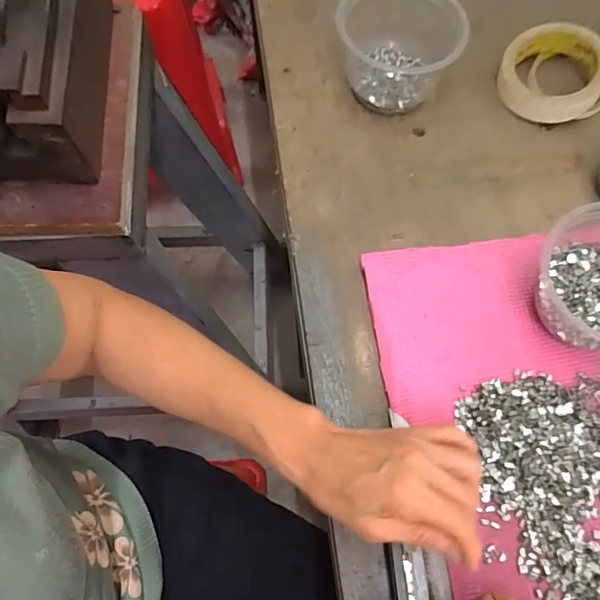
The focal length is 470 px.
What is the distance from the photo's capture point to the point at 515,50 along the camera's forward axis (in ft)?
1.652

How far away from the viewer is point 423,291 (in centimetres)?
40.7

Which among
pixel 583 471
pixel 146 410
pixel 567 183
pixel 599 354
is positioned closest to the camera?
pixel 583 471

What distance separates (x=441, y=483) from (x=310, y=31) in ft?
1.565

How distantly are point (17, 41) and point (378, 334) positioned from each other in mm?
396

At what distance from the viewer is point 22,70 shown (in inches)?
17.83

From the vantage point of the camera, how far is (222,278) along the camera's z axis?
1.199 m

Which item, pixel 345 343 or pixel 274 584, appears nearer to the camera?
pixel 345 343

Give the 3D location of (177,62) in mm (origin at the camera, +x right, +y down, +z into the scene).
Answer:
(-244, -460, 1084)

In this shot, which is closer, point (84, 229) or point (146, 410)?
point (84, 229)

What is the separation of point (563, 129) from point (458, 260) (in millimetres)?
192

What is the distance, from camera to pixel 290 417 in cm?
31.8

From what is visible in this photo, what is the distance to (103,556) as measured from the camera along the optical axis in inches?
14.02

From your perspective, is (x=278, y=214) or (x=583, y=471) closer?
(x=583, y=471)

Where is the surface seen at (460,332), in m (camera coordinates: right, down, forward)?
(0.136, 0.031, 0.390)

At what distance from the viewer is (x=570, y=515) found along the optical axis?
0.313 meters

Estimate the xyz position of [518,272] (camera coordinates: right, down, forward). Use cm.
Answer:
(19.3, -1.9, 41.3)

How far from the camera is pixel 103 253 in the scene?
545 millimetres

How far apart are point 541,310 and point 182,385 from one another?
286 millimetres

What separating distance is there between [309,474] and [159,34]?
987mm

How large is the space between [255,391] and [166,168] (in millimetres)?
660

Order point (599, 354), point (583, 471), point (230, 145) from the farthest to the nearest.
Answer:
point (230, 145) → point (599, 354) → point (583, 471)

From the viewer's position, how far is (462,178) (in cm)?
46.9
